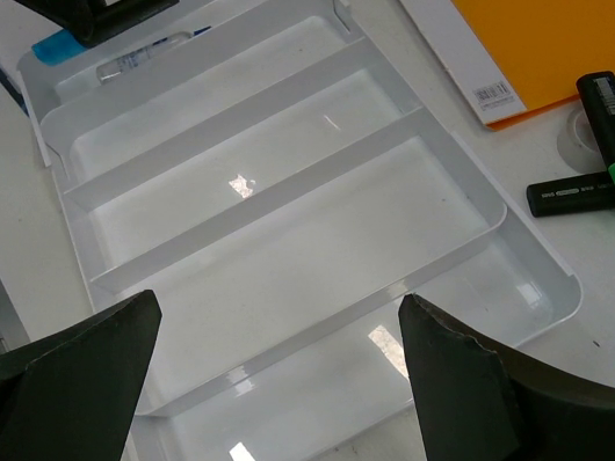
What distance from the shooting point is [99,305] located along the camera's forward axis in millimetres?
304

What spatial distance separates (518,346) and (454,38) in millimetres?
246

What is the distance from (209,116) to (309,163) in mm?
85

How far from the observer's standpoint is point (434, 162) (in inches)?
13.28

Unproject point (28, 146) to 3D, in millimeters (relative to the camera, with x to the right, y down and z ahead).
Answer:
(-257, -77, 413)

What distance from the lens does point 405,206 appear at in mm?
327

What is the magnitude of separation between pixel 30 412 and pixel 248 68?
1.213ft

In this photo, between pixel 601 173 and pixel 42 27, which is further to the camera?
pixel 42 27

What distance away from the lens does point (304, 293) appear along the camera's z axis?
312 millimetres

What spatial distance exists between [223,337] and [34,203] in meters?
0.217

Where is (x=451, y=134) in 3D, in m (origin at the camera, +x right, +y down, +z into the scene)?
(0.095, -0.063, 0.305)

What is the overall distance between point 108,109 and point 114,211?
0.316ft

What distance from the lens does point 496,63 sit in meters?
0.359

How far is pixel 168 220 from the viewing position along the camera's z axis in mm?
352

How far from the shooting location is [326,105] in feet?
1.228

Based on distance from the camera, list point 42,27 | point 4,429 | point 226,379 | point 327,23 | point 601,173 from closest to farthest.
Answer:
point 4,429, point 226,379, point 601,173, point 327,23, point 42,27

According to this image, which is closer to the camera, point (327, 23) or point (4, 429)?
point (4, 429)

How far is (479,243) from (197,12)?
346 mm

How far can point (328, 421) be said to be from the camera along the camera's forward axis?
0.906 ft

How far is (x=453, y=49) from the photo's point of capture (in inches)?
14.48

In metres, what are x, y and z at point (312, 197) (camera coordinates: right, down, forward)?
(0.004, -0.024, 0.342)

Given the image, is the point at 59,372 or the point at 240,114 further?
the point at 240,114

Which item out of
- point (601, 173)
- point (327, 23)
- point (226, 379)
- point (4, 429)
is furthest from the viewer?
point (327, 23)
